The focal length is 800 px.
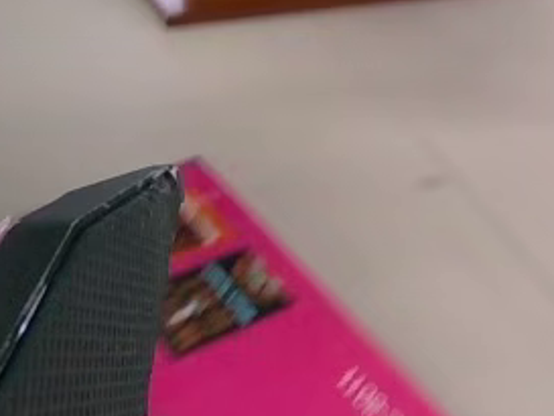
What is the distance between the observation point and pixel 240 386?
0.762 ft

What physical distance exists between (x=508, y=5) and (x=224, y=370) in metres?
0.357

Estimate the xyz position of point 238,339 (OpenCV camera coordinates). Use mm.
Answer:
(-11, 38, 245)

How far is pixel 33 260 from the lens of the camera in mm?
76

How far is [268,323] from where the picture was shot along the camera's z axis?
0.822 feet

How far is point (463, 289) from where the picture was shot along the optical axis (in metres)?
0.289

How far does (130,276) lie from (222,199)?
0.203 m

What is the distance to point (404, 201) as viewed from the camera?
0.327 metres

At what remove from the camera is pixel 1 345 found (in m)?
0.068

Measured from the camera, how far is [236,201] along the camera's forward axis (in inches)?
11.51

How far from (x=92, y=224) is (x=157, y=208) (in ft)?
0.054

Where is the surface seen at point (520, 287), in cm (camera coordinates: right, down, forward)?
(8.9, 2.9, 28.9)

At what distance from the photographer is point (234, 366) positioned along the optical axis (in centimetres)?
23.8

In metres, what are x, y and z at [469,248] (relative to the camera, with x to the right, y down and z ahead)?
(0.075, 0.016, 0.306)

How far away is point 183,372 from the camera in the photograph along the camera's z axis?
0.770ft

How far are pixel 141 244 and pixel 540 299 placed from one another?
0.729ft
